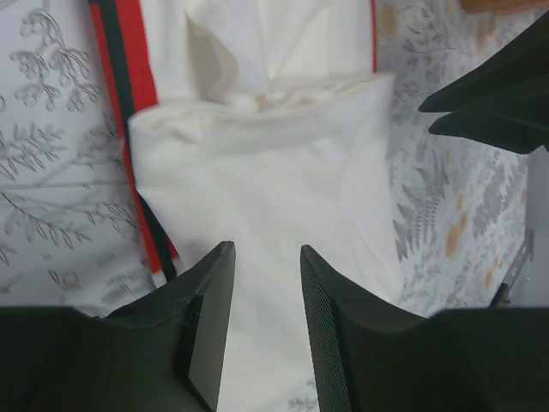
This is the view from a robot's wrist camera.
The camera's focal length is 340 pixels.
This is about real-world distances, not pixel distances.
**what is distance between the spot at (173,396) and the spot at (112,259)**
0.108 meters

**What's the range from the camera to the spot at (173,396)?**
0.068 meters

**The spot at (431,154) or the spot at (377,48): which one is nearer the camera?**
The spot at (377,48)

**Give me the range from the camera to the spot at (122,55).**
0.140 meters

**Given 0.07 meters, is the spot at (99,109) nearer the camera than that?**
Nope

**Estimate the distance between the camera and the spot at (288,318).**
0.229 meters

